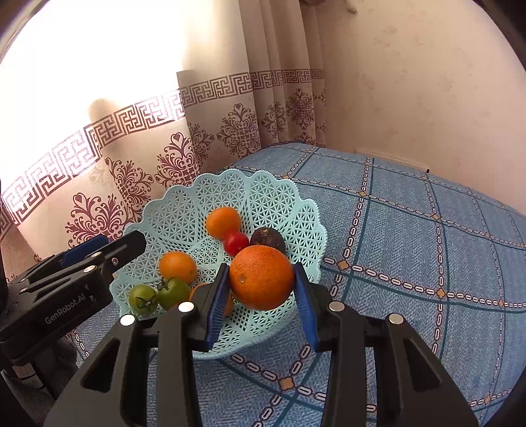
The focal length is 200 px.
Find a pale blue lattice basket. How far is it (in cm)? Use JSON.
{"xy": [172, 224], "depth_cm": 24.3}
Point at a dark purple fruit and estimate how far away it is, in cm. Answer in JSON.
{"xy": [267, 236], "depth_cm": 19.0}
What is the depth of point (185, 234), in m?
0.25
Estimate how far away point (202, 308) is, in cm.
7.7
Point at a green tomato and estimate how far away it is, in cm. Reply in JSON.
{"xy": [143, 301], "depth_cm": 13.6}
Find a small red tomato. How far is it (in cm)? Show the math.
Location: (236, 240)
Opposite edges: (224, 250), (245, 234)
Span in pixels = √((245 - 224)² + (250 - 234)²) = 26 px
Real span ≈ 2.7 cm
Depth = focal length · real span / span in pixels = 200 · 2.7 / 26 = 20.8 cm
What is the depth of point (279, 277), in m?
0.10
